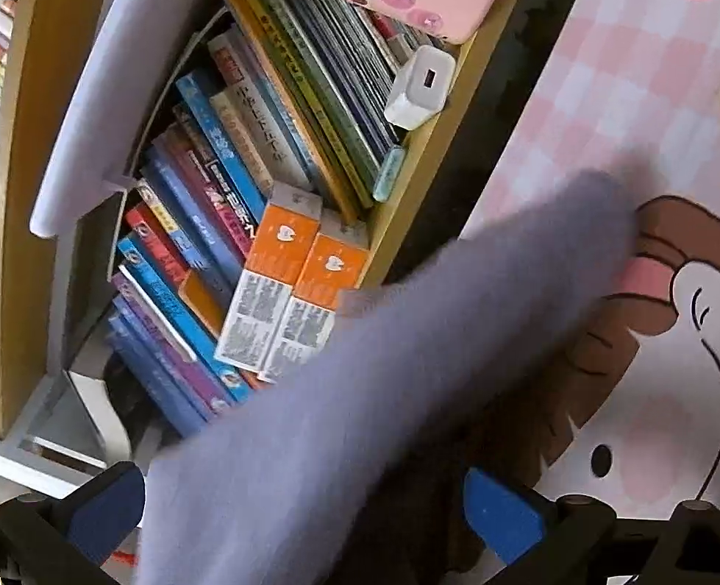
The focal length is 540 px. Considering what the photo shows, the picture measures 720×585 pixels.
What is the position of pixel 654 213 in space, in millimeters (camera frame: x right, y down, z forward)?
(101, -28, 168)

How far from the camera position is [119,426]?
1.659 feet

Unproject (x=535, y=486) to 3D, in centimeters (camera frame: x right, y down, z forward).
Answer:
(6.4, 6.7, 18.0)

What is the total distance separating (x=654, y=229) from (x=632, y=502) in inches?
3.48

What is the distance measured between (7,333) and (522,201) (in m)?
0.450

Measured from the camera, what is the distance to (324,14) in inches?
14.11

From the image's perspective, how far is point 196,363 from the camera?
518 millimetres

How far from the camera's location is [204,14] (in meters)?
0.366

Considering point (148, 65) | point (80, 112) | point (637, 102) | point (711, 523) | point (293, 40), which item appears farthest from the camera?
point (293, 40)

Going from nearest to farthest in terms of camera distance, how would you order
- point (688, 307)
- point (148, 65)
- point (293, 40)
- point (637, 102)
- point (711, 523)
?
point (711, 523) → point (688, 307) → point (637, 102) → point (148, 65) → point (293, 40)

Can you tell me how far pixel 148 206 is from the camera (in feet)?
1.468

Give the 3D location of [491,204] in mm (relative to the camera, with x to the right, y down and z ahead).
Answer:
(77, -52, 314)

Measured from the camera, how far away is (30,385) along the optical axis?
0.537 metres

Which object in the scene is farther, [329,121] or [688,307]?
[329,121]

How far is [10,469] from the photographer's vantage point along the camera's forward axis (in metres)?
0.480

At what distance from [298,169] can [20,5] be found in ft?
0.803

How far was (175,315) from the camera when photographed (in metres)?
0.491

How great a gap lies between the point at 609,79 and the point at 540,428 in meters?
0.155

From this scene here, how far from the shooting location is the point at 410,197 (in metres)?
0.363

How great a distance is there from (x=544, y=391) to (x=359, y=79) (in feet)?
0.894

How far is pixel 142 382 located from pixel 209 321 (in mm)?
130

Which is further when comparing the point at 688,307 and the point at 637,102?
the point at 637,102
